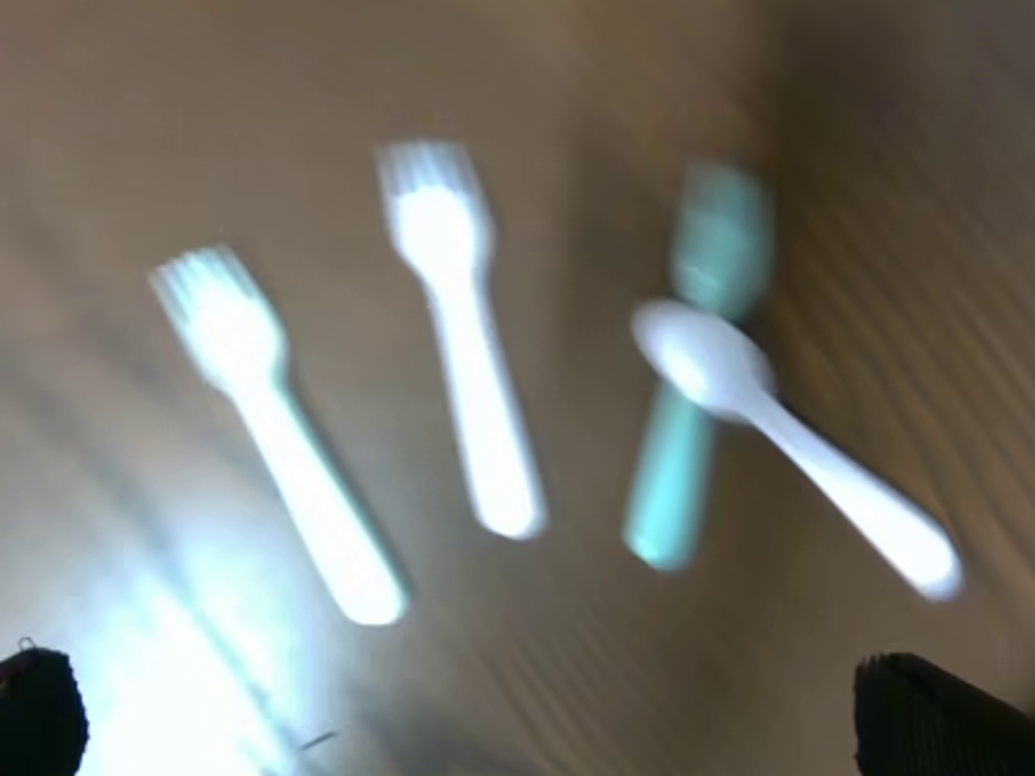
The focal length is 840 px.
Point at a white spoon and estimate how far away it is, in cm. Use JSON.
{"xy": [699, 350], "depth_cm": 32.8}
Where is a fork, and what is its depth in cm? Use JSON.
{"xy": [222, 312], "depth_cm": 32.8}
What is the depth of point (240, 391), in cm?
32.9
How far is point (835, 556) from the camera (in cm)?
33.8
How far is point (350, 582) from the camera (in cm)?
33.0
